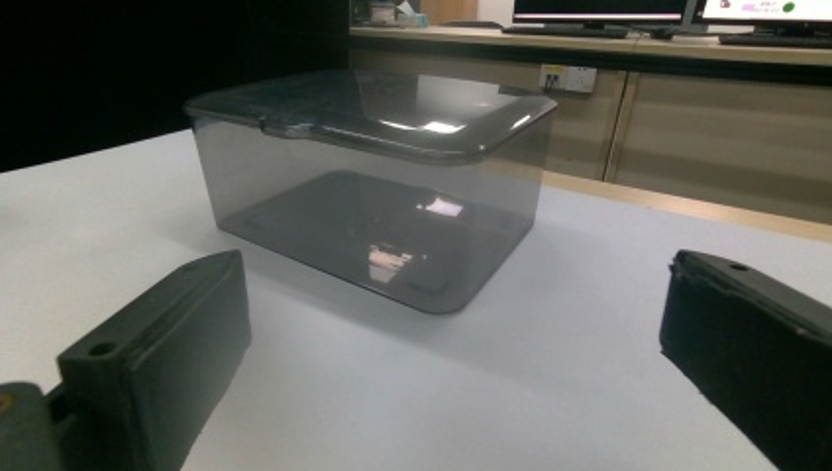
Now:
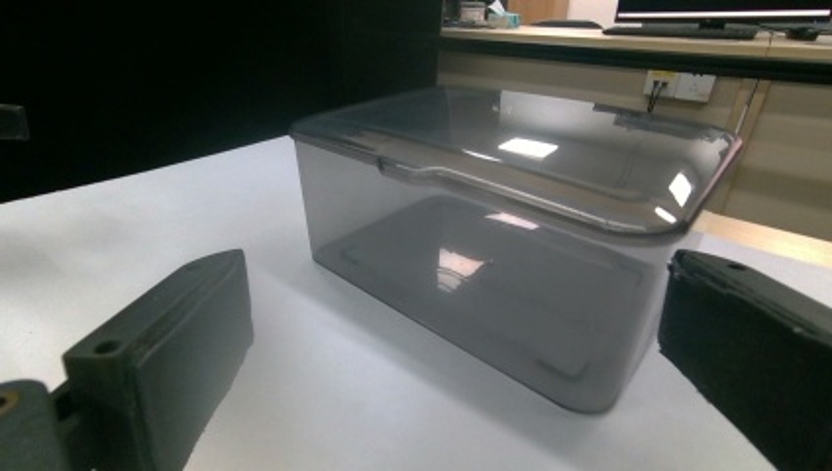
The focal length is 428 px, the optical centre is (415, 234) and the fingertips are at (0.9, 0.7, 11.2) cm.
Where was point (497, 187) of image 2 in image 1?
[356, 135]
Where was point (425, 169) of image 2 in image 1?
[298, 125]
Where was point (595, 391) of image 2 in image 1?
[451, 298]
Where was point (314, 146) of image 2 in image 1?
[207, 118]
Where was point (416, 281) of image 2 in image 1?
[314, 237]
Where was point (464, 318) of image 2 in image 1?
[354, 261]
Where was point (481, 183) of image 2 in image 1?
[344, 133]
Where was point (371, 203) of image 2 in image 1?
[268, 169]
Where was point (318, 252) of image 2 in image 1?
[223, 220]
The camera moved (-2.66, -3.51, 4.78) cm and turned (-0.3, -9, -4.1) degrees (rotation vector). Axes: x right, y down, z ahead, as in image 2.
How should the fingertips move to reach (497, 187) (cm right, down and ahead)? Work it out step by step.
In image 1: (356, 135)
Lens distortion: small
With the camera's turn undone = (356, 135) rotated by (0.3, 9, 4.1) degrees = (431, 132)
Disparity in x = 431 − 497 = -66 px
Pixels from centre = 431 − 415 = 16 px
Depth = (focal length × move right − pixels from centre × move ahead) / disparity = (428 × (-2.66) − 16 × 4.78) / (-66) = (-1138.48 − 76.48) / (-66) = -1214.96 / (-66) = 18.4 cm
Right of the camera = (x − centre x) × depth / focal length = (497 − 415) × 18.4 / 428 = 3.5 cm
Down from the camera = (y − centre y) × depth / focal length = (187 − 234) × 18.4 / 428 = -2.0 cm
From the fingertips = (right, down, depth) − fingertips = (3.5, -2.0, 18.4) − (0.9, 0.7, 11.2) = (2.6, -2.7, 7.2) cm
Would closing now pinch that exact spot? no
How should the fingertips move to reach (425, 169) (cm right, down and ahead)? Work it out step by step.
In image 1: (298, 125)
Lens distortion: small
With the camera's turn undone = (298, 125) rotated by (0.3, 9, 4.1) degrees = (376, 120)
Disparity in x = 376 − 425 = -49 px
Pixels from centre = 376 − 415 = -39 px
Depth = (focal length × move right − pixels from centre × move ahead) / disparity = (428 × (-2.66) − (-39) × 4.78) / (-49) = (-1138.48 − (-186.42)) / (-49) = -952.06 / (-49) = 19.4 cm
Right of the camera = (x − centre x) × depth / focal length = (425 − 415) × 19.4 / 428 = 0.5 cm
Down from the camera = (y − centre y) × depth / focal length = (169 − 234) × 19.4 / 428 = -2.9 cm
From the fingertips = (right, down, depth) − fingertips = (0.5, -2.9, 19.4) − (0.9, 0.7, 11.2) = (-0.4, -3.6, 8.2) cm
Would closing now pinch that exact spot? no
